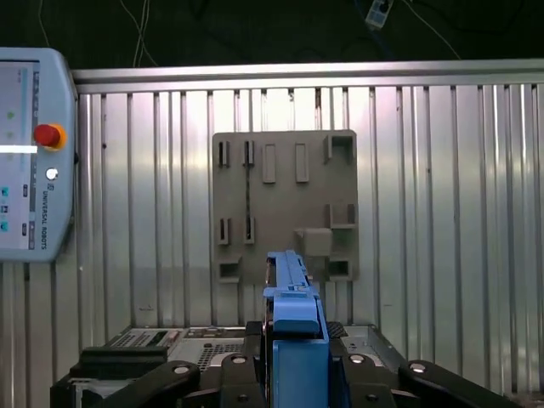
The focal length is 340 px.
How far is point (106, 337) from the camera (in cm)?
49.7
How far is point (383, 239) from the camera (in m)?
0.49
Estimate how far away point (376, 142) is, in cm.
49.6
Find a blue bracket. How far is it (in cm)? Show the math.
Position in the image: (301, 336)
Edges: (273, 331), (326, 327)
Span in the image = √((326 − 273)² + (331 − 327)²) = 53 px
Physical span ≈ 2.2 cm
Distance from the camera = focal length × physical span / span in the image = 340 × 2.2 / 53 = 14.1 cm
